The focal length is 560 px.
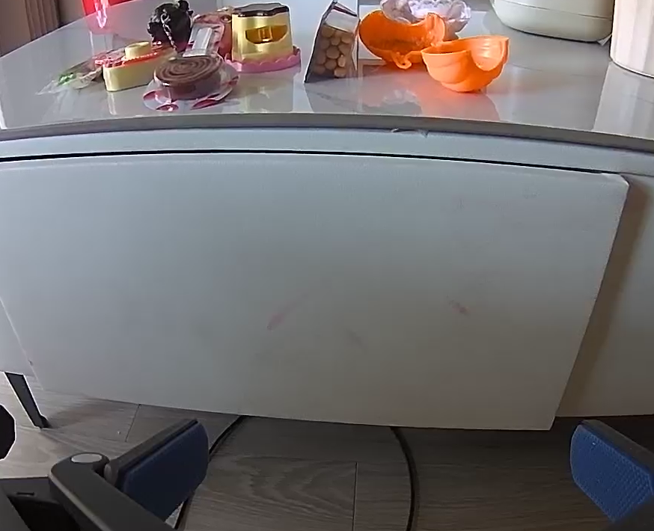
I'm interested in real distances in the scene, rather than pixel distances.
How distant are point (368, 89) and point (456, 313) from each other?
153mm

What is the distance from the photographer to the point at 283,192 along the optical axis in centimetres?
31.4

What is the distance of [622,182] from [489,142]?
8.2 centimetres

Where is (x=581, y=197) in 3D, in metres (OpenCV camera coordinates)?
(0.144, -0.041, 0.294)

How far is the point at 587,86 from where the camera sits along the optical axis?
0.351 m

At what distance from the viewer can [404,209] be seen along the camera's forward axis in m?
0.311

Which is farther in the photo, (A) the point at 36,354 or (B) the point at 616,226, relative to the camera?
(A) the point at 36,354

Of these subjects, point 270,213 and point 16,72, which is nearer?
point 270,213

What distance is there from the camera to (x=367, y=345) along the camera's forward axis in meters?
0.374

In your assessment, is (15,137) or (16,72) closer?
(15,137)

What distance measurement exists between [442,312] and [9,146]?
31.0 cm

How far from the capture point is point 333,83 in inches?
13.47

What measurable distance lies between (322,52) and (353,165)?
97mm

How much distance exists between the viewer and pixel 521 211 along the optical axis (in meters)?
0.305

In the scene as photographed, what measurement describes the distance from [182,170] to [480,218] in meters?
0.174

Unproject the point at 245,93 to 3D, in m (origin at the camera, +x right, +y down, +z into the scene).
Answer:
(-0.052, -0.106, 0.332)

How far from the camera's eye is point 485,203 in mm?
305

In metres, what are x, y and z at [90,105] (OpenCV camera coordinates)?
(-0.162, -0.110, 0.346)

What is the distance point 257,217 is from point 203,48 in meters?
0.130

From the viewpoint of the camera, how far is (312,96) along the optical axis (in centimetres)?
32.3

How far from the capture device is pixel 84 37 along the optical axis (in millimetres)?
561
